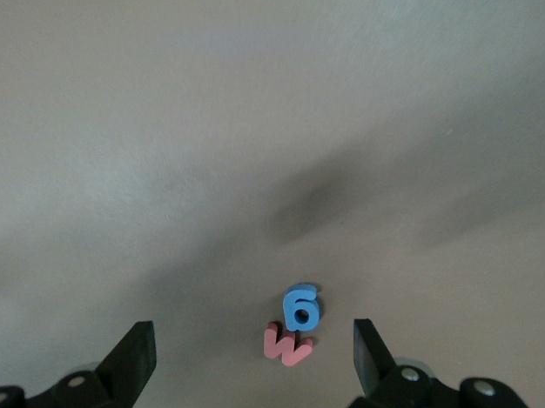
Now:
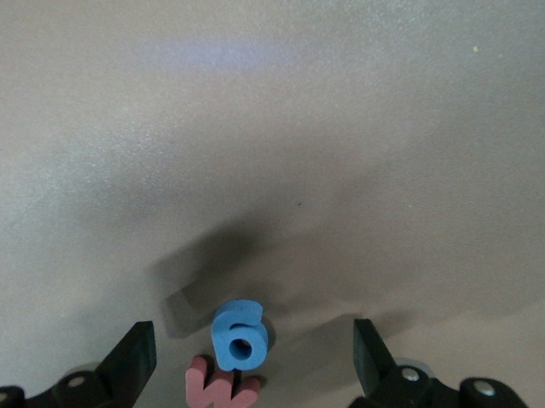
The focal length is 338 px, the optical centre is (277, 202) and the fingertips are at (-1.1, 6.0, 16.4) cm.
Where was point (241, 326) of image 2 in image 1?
[302, 301]
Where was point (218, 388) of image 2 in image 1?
[286, 343]
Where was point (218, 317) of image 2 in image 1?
[287, 295]
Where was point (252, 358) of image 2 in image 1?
[309, 323]
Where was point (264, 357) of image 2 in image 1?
[317, 322]
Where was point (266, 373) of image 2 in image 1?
[318, 335]
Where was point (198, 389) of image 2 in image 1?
[272, 343]
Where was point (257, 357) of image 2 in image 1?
[312, 322]
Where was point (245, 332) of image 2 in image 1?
[305, 305]
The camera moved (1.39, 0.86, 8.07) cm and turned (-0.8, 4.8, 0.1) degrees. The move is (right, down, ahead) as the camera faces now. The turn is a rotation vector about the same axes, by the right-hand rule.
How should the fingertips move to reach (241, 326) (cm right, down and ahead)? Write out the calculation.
Match in image 1: (302, 301)
Lens distortion: small
Corrected for the turn = (302, 301) rotated by (0.8, -4.8, -0.1) degrees = (274, 296)
Disparity in x = 274 - 241 = 33 px
Pixels from centre = 274 - 277 = -3 px
Depth = (focal length * move right - pixels from centre * move ahead) / disparity = (338 * 1.39 - (-3) * 8.07) / 33 = (469.82 - (-24.21)) / 33 = 494.03 / 33 = 15.0 cm
Right of the camera = (x - centre x) * depth / focal length = (241 - 277) * 15.0 / 338 = -1.6 cm
Down from the camera = (y - centre y) * depth / focal length = (326 - 202) * 15.0 / 338 = 5.5 cm
From the fingertips = (right, down, depth) - fingertips = (-1.6, 5.5, 15.0) - (-1.1, 6.0, 16.4) = (-0.5, -0.5, -1.4) cm
If I closed now, would that point be between the fingertips? yes
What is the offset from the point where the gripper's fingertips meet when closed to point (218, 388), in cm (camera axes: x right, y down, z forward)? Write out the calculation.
Match in image 1: (286, 343)
Lens distortion: small
Corrected for the turn = (286, 343) rotated by (0.8, -4.8, -0.1) degrees = (258, 338)
Disparity in y = 338 - 388 = -50 px
Pixels from centre = 338 - 202 = 136 px
Depth = (focal length * move down - pixels from centre * move ahead) / disparity = (338 * 0.86 - 136 * 8.07) / (-50) = (290.68 - 1097.52) / (-50) = -806.84 / (-50) = 16.1 cm
Right of the camera = (x - centre x) * depth / focal length = (218 - 277) * 16.1 / 338 = -2.8 cm
Down from the camera = (y - centre y) * depth / focal length = (388 - 202) * 16.1 / 338 = 8.9 cm
From the fingertips = (right, down, depth) - fingertips = (-2.8, 8.9, 16.1) - (-1.1, 6.0, 16.4) = (-1.7, 2.9, -0.3) cm
If I closed now, would that point be between the fingertips? no
